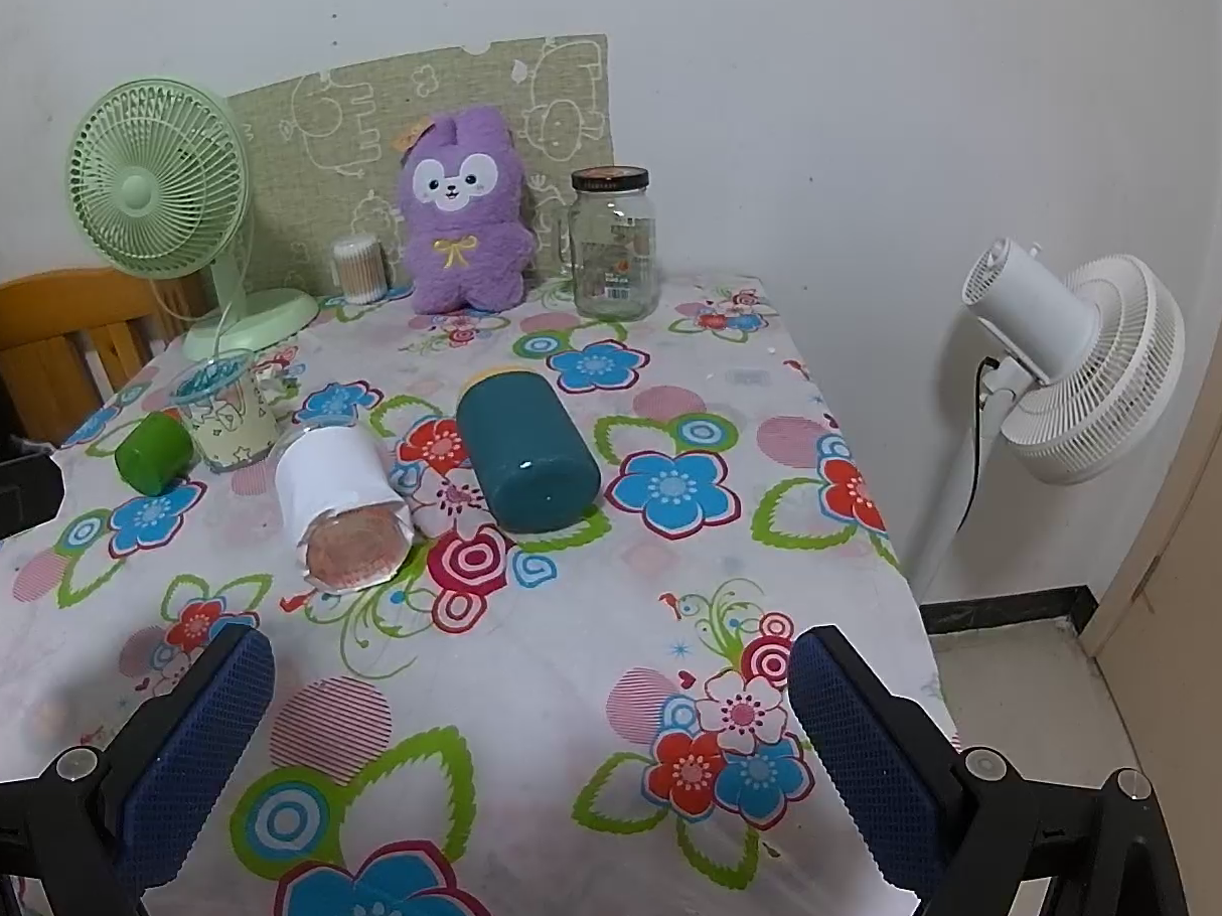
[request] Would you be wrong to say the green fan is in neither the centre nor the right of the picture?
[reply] No.
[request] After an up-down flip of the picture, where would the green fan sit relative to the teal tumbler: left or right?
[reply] Left.
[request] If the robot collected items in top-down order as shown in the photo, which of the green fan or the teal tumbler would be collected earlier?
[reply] The green fan.
